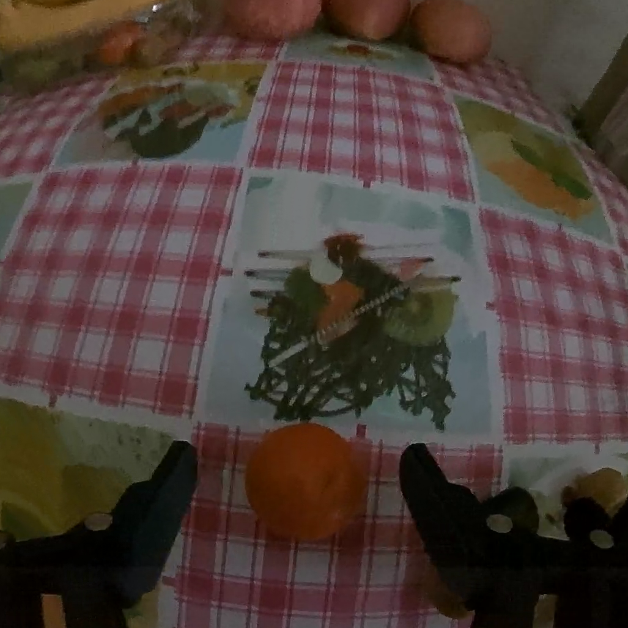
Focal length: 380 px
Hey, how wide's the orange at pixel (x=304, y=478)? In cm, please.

3.5 cm

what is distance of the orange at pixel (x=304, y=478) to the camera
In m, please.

0.102 m

